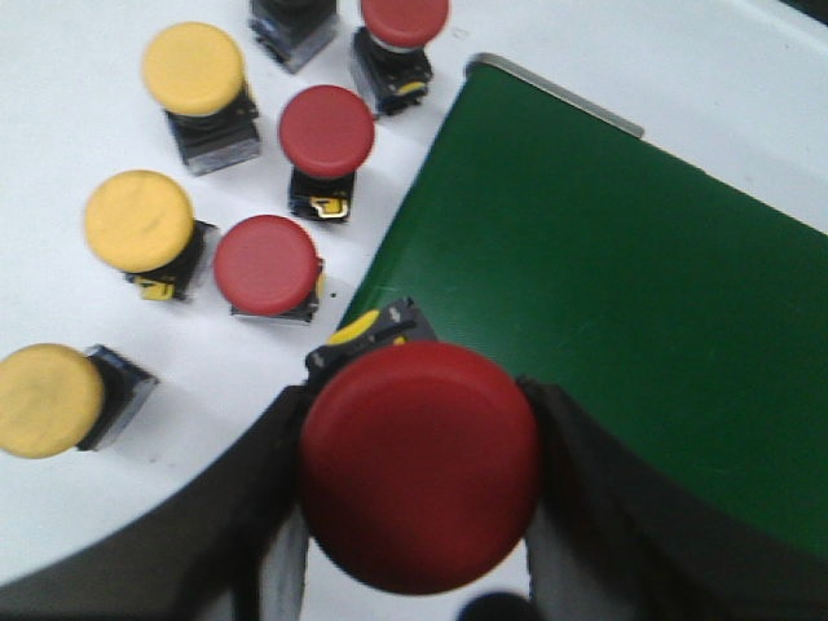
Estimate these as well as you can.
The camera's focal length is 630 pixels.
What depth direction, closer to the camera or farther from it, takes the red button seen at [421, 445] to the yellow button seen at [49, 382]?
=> farther
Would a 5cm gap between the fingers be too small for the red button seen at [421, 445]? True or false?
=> false
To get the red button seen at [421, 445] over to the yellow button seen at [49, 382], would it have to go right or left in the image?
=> left
